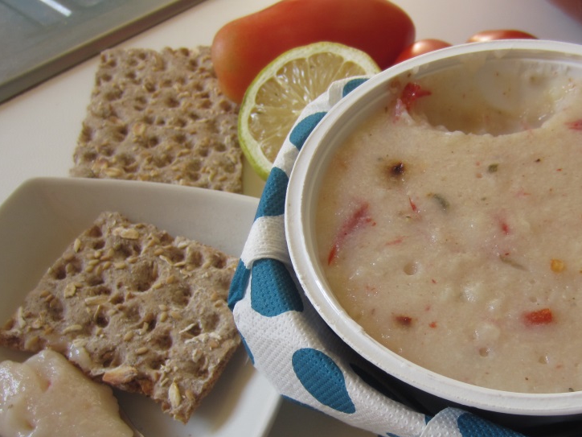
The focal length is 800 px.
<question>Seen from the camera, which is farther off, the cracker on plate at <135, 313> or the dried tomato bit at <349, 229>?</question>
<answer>cracker on plate</answer>
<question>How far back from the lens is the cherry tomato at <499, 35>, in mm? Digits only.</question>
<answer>276</answer>
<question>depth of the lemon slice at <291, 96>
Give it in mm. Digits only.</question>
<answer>256</answer>
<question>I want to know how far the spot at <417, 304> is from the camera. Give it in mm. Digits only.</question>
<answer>160</answer>
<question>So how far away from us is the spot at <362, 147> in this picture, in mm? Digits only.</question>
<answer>184</answer>
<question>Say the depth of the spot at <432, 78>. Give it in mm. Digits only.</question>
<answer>193</answer>
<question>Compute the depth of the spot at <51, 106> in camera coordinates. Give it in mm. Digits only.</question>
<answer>300</answer>
